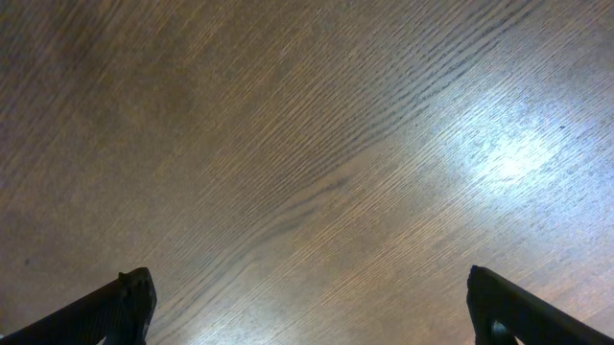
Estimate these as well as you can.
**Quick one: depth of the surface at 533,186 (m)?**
0.238 metres

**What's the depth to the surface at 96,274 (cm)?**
26.4 centimetres

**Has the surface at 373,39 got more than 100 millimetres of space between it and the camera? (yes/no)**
Yes

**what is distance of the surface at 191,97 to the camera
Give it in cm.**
20.8 centimetres

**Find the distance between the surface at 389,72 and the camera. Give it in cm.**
20.4 centimetres

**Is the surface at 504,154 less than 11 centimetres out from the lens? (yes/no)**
No

